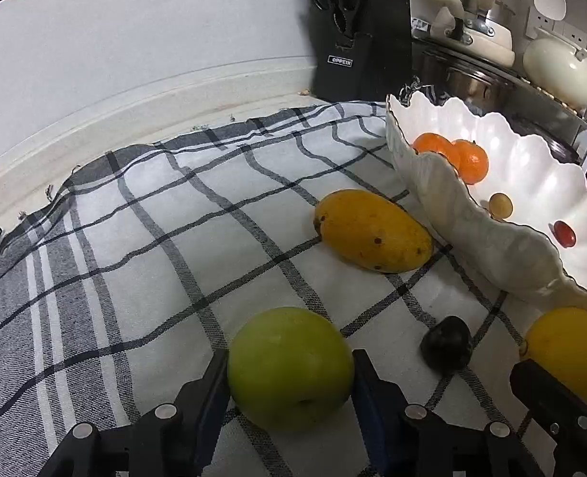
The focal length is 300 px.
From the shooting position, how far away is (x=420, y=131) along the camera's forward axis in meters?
0.256

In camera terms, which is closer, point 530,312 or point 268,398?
point 268,398

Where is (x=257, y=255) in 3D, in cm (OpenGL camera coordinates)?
(-2.2, -1.0, -17.8)

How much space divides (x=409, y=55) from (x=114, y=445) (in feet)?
1.785

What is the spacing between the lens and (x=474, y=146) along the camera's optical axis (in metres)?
0.237

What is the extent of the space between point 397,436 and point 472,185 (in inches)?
10.44

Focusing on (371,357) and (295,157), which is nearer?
(371,357)

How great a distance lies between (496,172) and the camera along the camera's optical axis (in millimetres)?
277

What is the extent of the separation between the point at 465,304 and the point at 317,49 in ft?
1.481

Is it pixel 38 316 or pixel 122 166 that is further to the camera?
pixel 122 166

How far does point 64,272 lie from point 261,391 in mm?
173

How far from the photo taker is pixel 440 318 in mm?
151

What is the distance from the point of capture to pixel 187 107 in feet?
1.112

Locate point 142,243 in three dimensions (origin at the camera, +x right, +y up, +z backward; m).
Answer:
(-0.103, -0.001, -0.183)

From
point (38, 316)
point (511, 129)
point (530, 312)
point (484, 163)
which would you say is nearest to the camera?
point (38, 316)

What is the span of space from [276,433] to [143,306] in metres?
0.099

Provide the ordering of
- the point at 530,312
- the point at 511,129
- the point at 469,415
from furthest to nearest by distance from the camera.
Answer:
the point at 511,129, the point at 530,312, the point at 469,415

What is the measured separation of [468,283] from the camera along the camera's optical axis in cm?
17.1

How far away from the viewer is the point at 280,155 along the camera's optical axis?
268 millimetres

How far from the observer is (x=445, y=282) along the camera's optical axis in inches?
6.69

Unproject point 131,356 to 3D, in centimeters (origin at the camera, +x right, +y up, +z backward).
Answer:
(-8.3, -5.7, -12.5)

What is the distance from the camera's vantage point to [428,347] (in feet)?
0.410

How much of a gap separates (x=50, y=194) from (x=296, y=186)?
26.1 centimetres
